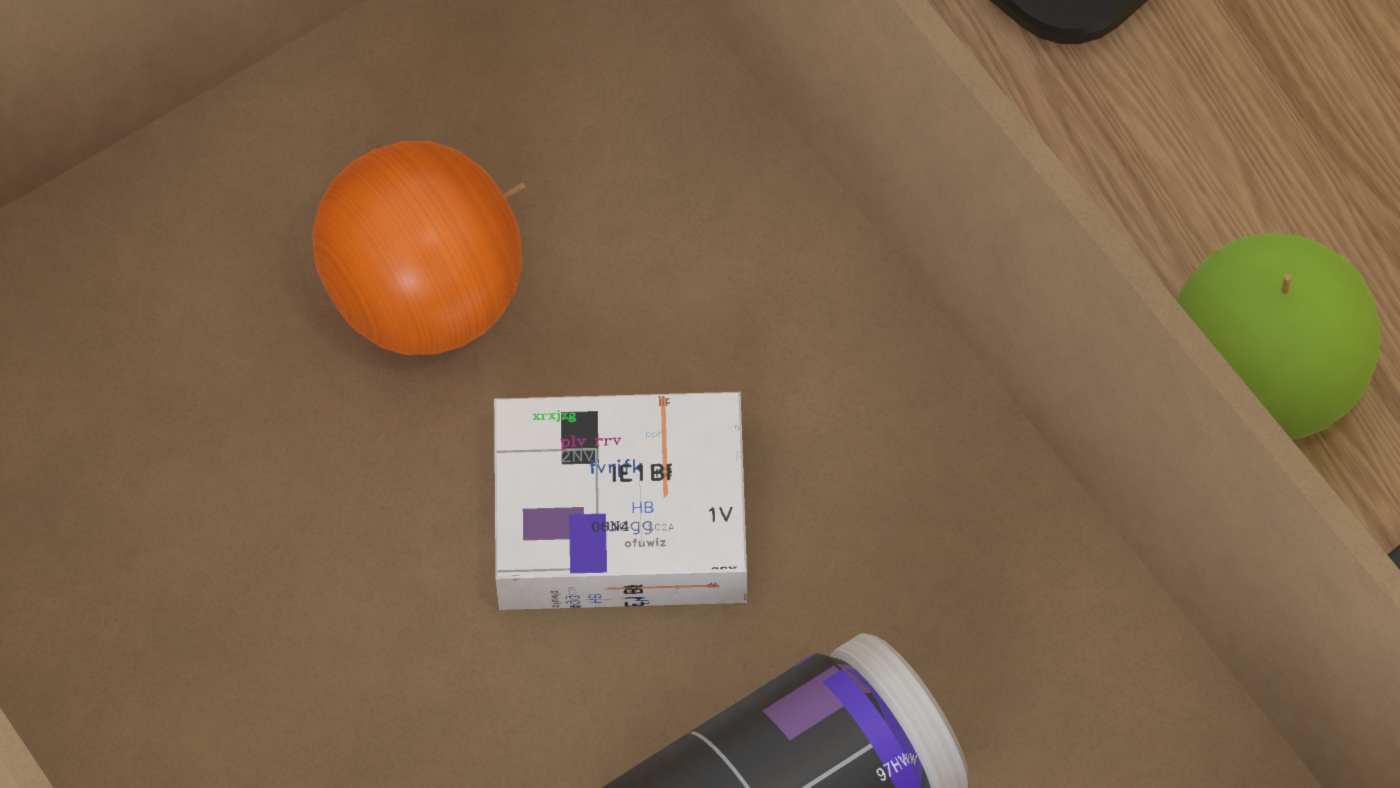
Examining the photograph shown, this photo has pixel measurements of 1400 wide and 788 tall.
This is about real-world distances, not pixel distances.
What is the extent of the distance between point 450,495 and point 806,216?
173 millimetres

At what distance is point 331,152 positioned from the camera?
1.731m

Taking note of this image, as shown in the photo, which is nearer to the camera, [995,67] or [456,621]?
[456,621]

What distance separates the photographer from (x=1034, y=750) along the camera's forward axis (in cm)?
161.8

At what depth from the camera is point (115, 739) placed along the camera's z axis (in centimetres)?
162.4

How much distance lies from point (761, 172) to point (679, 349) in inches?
3.18

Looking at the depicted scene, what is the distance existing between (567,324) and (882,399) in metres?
0.120

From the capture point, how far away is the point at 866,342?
5.553 ft

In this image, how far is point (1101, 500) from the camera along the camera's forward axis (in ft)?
5.426

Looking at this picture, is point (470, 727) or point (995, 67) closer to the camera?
point (470, 727)

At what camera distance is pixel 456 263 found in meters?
1.634

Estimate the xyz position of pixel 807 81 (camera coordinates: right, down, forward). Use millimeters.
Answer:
(39, -115, 1691)

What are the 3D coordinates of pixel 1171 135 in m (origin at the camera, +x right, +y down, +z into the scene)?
(0.178, -0.097, 1.737)

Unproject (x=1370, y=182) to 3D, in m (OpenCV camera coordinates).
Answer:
(0.251, -0.079, 1.727)

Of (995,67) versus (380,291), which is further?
(995,67)

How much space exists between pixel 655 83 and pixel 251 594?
10.07 inches

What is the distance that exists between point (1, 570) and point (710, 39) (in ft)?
1.107

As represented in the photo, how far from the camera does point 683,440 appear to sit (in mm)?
1644

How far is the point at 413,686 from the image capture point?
64.24 inches

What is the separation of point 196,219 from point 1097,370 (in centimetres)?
35.6

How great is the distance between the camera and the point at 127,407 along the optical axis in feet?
5.522
